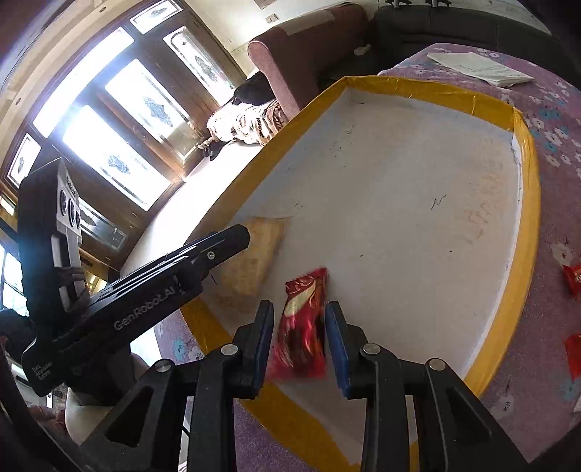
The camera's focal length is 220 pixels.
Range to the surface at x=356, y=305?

5.3 in

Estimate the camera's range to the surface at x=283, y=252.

6.9 in

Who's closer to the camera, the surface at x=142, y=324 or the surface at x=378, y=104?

The surface at x=142, y=324

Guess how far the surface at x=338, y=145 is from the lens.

8.1 in

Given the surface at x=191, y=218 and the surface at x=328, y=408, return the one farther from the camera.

The surface at x=191, y=218

